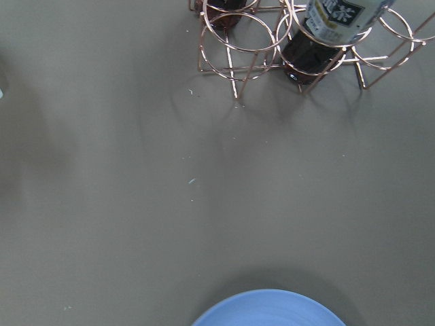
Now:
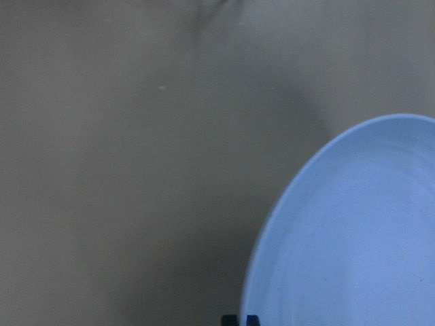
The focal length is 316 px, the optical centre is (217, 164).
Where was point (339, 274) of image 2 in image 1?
out of view
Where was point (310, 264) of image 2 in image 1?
out of view
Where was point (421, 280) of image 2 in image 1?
out of view
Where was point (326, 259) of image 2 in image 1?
out of view
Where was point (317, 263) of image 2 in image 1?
out of view
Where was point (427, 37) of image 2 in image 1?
out of view
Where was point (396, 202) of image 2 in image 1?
out of view
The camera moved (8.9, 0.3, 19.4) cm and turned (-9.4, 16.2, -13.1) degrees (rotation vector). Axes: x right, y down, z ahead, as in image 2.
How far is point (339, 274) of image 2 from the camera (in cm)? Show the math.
In image 1: out of view, so can't triangulate
Depth by eye ≈ 20.6 cm
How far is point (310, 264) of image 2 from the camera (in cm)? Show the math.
In image 1: out of view, so can't triangulate
Depth by eye ≈ 20.2 cm
